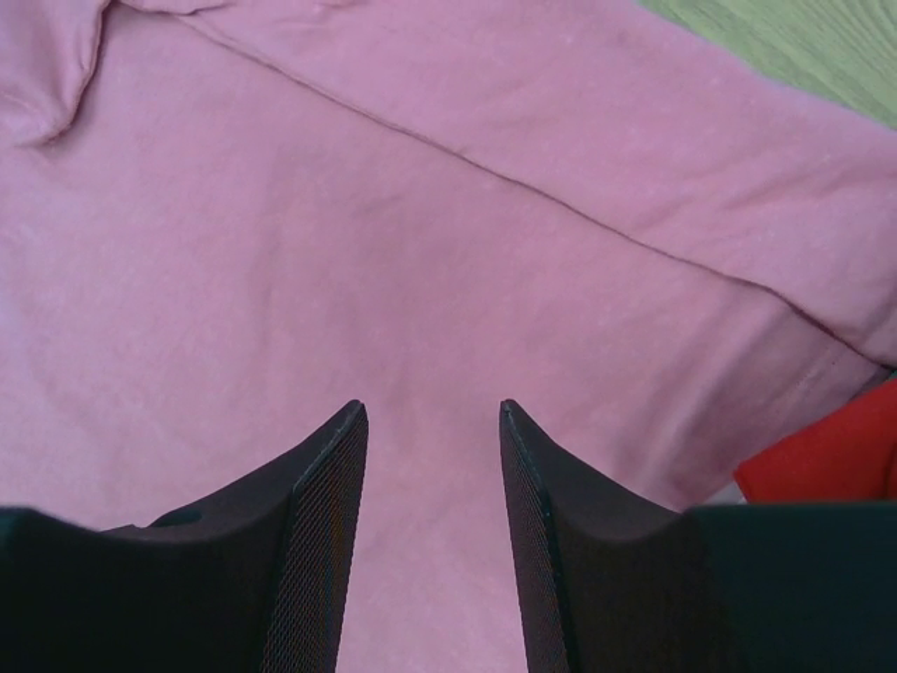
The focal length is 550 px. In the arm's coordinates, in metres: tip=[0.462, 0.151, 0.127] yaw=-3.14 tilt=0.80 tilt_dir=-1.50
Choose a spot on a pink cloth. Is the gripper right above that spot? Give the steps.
Pink cloth: pixel (425, 209)
Where the gripper would land: (456, 365)
Error right in the picture: about -0.013 m
Error up in the picture: about 0.071 m
Picture right, in the arm's axes = (cos(yaw), sin(yaw)) = (cos(-3.14), sin(-3.14)) = (-1.000, -0.002)
Picture up, in the arm's axes = (-sin(yaw), cos(yaw)) = (0.002, -1.000)
Move = error right * picture right + error up * picture up = -0.013 * (-1.000, -0.002) + 0.071 * (0.002, -1.000) = (0.013, -0.071) m
New position = tip + move = (0.462, 0.151) + (0.013, -0.071) = (0.475, 0.080) m
Distance to move = sqrt(0.013^2 + (-0.071)^2) = 0.072 m
Lined up (within 0.02 m)? 0.072 >= 0.02, so no
